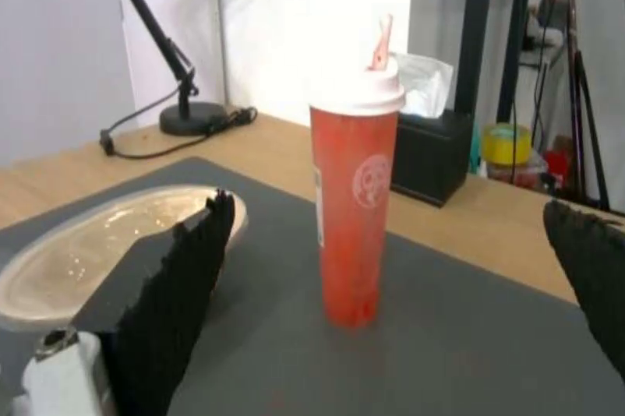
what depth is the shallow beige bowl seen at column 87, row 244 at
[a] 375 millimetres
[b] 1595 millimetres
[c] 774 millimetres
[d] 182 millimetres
[a]
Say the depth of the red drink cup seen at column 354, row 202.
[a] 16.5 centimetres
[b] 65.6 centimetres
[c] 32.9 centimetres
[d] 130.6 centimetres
[c]
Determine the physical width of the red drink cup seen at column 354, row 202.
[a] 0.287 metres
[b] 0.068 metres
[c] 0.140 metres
[b]
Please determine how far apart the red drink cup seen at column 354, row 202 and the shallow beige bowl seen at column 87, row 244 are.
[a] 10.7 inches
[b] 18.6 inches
[a]
